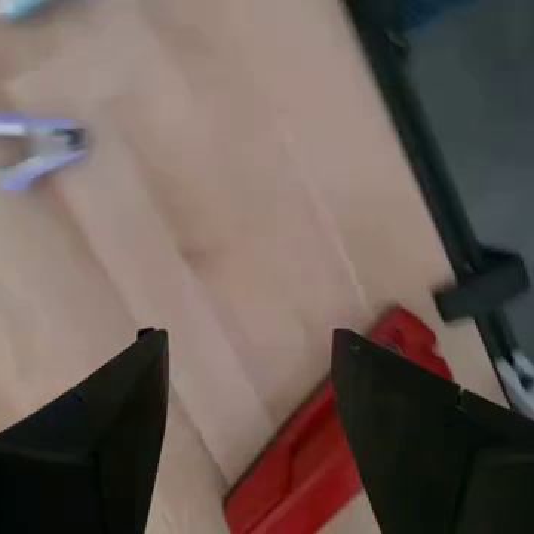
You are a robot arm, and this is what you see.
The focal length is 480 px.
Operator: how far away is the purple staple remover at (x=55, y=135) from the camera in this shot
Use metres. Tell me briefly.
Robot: Depth: 0.270 m.
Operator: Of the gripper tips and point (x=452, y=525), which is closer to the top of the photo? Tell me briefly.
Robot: The gripper tips are nearer the top of the photo than point (x=452, y=525).
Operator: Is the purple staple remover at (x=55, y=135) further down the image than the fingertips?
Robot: No.
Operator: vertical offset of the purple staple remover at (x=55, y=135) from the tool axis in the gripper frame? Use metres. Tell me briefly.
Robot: About 0.035 m up.
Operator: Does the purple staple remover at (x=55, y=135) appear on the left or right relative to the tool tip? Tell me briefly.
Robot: Left.
